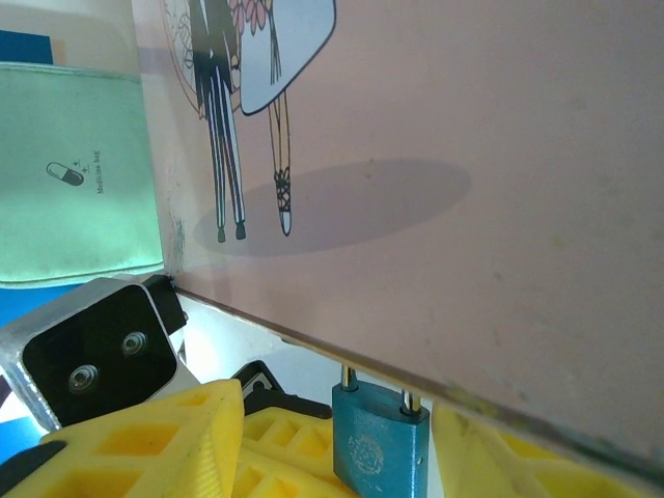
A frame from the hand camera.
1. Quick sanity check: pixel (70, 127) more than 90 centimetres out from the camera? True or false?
false
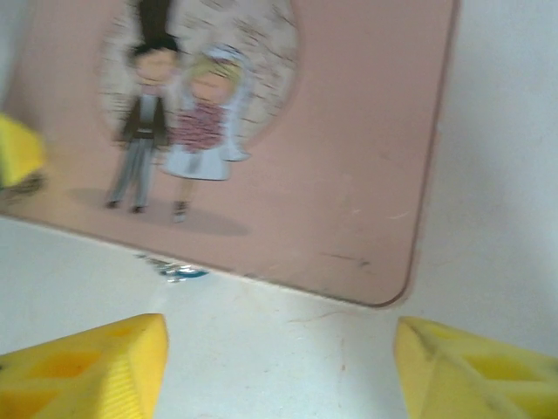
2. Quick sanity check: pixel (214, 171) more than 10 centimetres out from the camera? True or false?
true
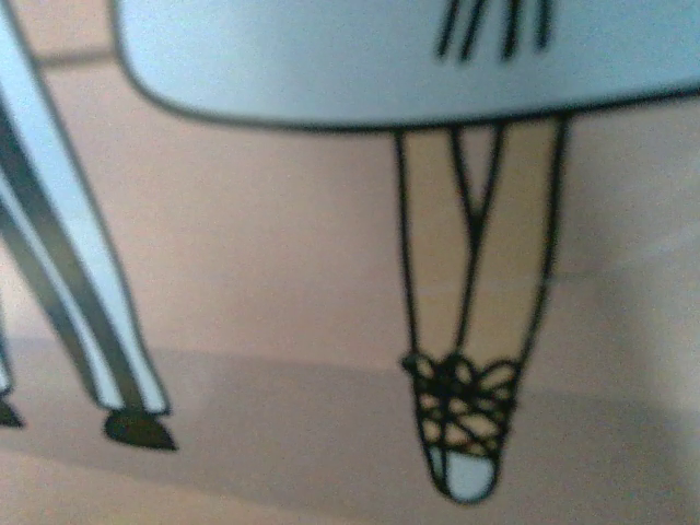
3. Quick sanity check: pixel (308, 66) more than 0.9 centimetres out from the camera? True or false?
true
